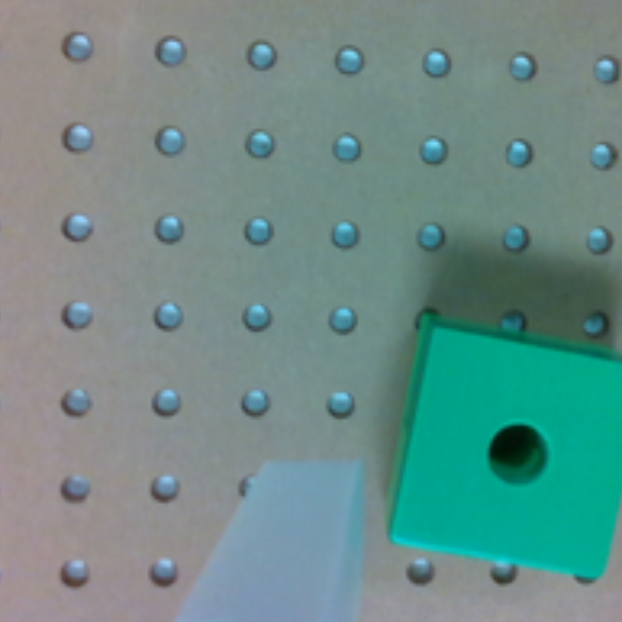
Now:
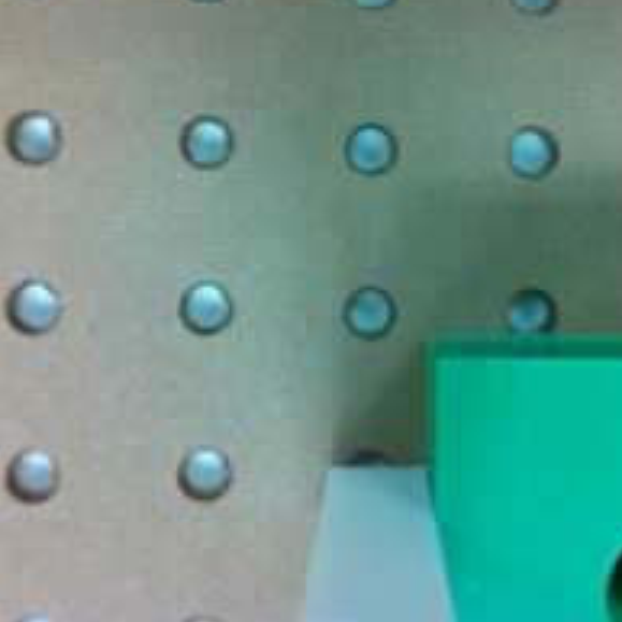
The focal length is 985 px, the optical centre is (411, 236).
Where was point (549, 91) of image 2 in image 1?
[439, 204]
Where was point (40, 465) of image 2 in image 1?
[170, 397]
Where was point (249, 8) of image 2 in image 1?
[280, 160]
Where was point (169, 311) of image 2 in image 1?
[237, 318]
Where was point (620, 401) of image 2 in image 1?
[458, 369]
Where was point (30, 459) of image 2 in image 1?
[165, 393]
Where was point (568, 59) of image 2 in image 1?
[449, 187]
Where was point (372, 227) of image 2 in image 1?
[344, 275]
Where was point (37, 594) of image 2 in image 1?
[168, 463]
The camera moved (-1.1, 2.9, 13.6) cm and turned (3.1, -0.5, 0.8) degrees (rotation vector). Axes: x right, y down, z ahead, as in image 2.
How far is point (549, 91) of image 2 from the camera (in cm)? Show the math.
In image 1: (439, 204)
Lens distortion: small
Without the rotation = (439, 204) rotated by (-3.1, 0.5, -0.8) degrees = (448, 257)
Parallax in y = 257 - 91 = 166 px
Pixels from centre = 257 - 236 = 21 px
Depth = (focal length · move down - pixels from centre · move ahead) / parallax = (985 · 2.9 - 21 · 13.6) / 166 = (2856.5 - 285.6) / 166 = 2570.9 / 166 = 15.5 cm
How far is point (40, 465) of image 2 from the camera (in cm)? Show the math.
In image 1: (170, 397)
Lens distortion: small
Without the rotation = (170, 397) rotated by (-3.1, 0.5, -0.8) degrees = (179, 455)
Parallax in x = 179 - 40 = 139 px
Pixels from centre = 179 - 411 = -232 px
Depth = (focal length · move right - pixels from centre · move ahead) / parallax = (985 · (-1.1) - (-232) · 13.6) / 139 = (-1083.5 - (-3155.2)) / 139 = 2071.7 / 139 = 14.9 cm
